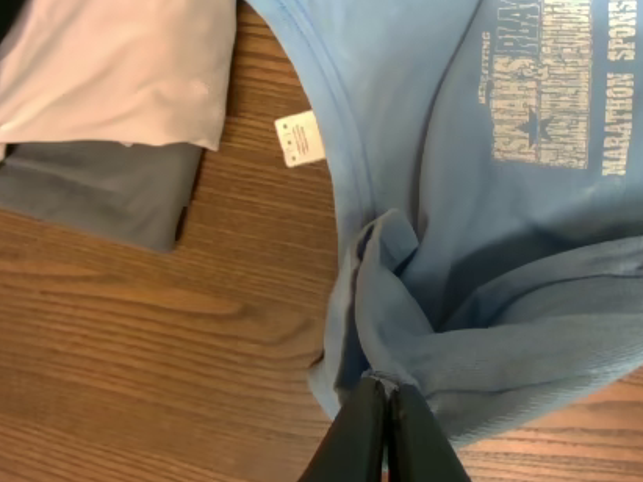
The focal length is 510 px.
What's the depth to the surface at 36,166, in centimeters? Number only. 29.8
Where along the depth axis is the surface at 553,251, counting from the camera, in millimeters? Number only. 249
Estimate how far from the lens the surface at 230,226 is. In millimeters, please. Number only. 300
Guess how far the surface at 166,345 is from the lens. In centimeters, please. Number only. 33.1
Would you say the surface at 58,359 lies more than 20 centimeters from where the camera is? yes
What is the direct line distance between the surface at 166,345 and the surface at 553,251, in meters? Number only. 0.236
